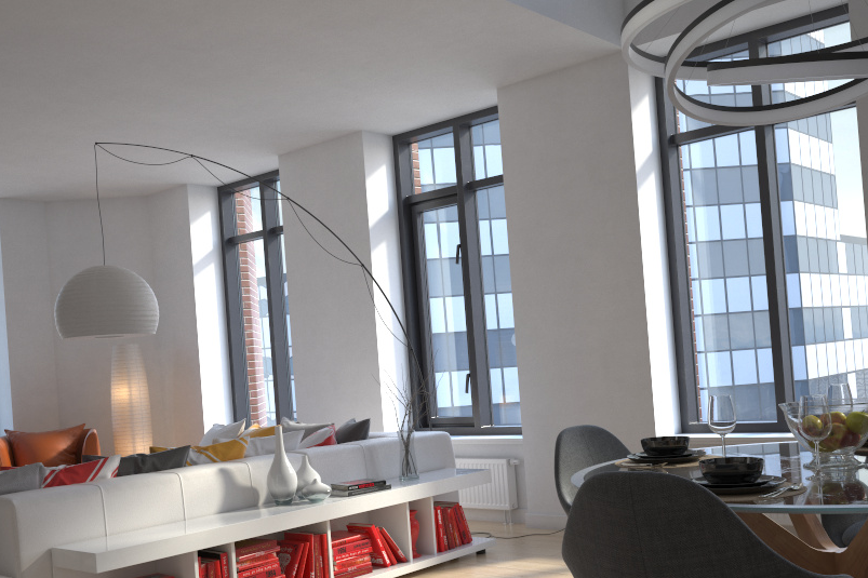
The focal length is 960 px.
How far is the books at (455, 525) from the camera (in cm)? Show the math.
Endpoints: (450, 506), (459, 545)
Actual span ≈ 24.1 cm
Span in pixels = √((459 - 450)² + (545 - 506)²) = 40 px
Distance = focal length · actual span / span in pixels = 960 · 24.1 / 40 = 578.4 cm
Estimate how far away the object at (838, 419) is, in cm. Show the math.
Endpoints: (839, 383), (837, 448)
Actual span ≈ 20.9 cm
Span in pixels = √((839 - 837)² + (448 - 383)²) = 65 px
Distance = focal length · actual span / span in pixels = 960 · 20.9 / 65 = 308.7 cm
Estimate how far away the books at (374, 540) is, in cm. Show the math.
Endpoints: (356, 523), (390, 566)
Actual span ≈ 29.4 cm
Span in pixels = √((390 - 356)² + (566 - 523)²) = 55 px
Distance = focal length · actual span / span in pixels = 960 · 29.4 / 55 = 513.2 cm
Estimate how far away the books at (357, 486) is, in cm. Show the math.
Endpoints: (331, 490), (387, 482)
Actual span ≈ 30.1 cm
Span in pixels = √((387 - 331)² + (490 - 482)²) = 57 px
Distance = focal length · actual span / span in pixels = 960 · 30.1 / 57 = 506.9 cm
